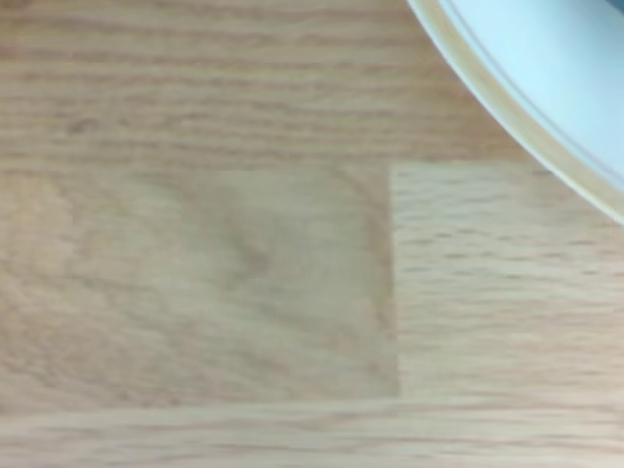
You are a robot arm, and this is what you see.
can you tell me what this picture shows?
it's a slightly blurry close-up of a light wood surface with visible grain, with part of a round white object with a tan band near its edge poking into the top right corner.
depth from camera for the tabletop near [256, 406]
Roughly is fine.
0.21 metres
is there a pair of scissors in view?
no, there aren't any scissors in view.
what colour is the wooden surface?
it's a light tan brown.
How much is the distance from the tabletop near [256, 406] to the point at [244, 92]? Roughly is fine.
0.07 metres
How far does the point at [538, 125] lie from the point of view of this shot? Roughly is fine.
0.20 metres
